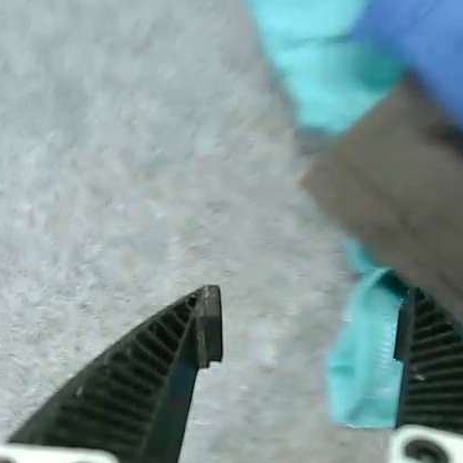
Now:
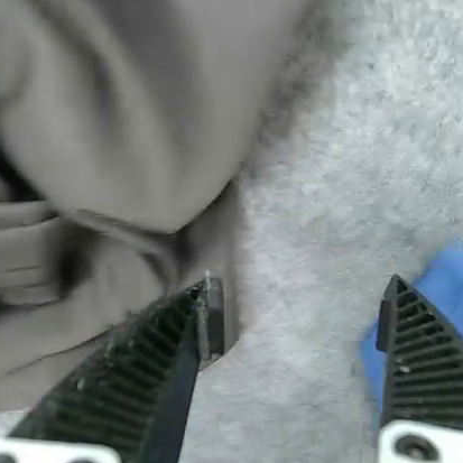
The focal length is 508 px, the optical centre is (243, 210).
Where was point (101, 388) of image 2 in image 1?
on the gripper
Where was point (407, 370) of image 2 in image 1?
on the gripper
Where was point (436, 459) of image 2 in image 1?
on the gripper
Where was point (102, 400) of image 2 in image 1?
on the gripper
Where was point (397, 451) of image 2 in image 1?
on the gripper
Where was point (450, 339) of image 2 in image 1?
on the gripper
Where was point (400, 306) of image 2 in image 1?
on the gripper
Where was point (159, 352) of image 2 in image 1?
on the gripper
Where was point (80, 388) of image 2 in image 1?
on the gripper
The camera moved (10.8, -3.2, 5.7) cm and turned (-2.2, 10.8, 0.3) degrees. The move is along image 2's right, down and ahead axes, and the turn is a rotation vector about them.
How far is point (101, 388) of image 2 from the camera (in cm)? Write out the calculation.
In image 1: it moves with the camera, so can't triangulate
Estimated depth: about 9.2 cm
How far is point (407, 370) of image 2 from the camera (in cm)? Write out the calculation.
In image 1: it moves with the camera, so can't triangulate
Estimated depth: about 9.4 cm
